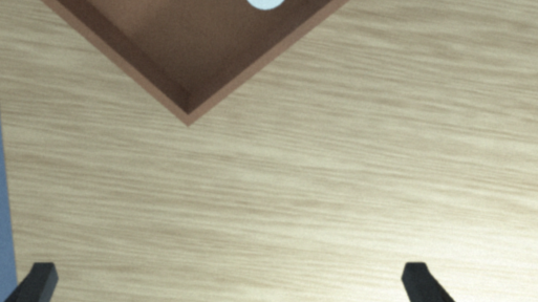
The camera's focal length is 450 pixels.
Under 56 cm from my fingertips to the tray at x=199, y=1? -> Yes.
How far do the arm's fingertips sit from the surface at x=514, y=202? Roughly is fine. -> Around 41 cm to the surface at x=514, y=202.
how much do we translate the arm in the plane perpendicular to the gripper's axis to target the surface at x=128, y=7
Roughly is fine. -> Move 7 cm to the left and 0 cm up to align with the surface at x=128, y=7.
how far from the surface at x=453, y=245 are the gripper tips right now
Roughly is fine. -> Roughly 42 cm.
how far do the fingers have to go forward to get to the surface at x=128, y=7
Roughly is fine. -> Still 22 cm.
